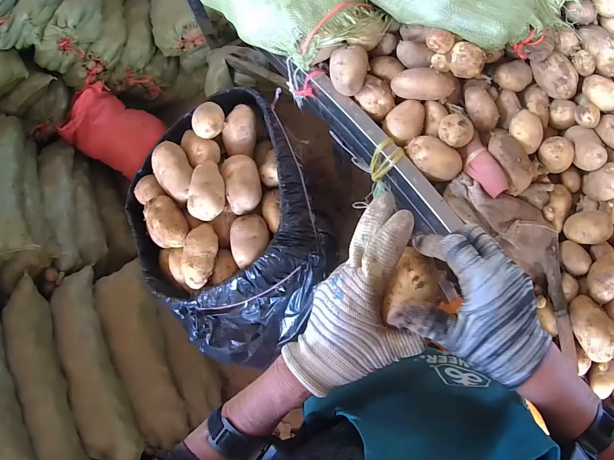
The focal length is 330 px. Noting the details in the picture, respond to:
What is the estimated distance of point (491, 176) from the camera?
0.418 m

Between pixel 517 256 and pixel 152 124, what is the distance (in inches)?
56.77

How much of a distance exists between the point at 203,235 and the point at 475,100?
0.516m

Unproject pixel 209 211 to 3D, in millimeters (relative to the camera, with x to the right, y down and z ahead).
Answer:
(-178, -37, 586)

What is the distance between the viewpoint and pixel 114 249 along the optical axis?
129.3 centimetres

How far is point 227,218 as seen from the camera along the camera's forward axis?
638 millimetres

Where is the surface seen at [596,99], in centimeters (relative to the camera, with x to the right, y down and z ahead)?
(44.6, -23.8, 35.0)

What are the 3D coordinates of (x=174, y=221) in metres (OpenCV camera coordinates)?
(-0.256, -0.022, 0.605)

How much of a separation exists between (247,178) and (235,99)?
19.5 centimetres

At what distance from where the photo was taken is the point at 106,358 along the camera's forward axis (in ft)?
3.075

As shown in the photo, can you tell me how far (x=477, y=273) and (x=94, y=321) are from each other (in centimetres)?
122.7

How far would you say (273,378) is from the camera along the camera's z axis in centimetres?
26.8

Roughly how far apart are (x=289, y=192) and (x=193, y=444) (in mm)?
448

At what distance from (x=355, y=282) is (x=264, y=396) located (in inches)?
5.12

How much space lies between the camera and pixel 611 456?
15.0 centimetres

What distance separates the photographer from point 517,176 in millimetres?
403

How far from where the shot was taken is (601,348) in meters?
0.306

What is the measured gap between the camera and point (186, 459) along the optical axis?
0.248 m
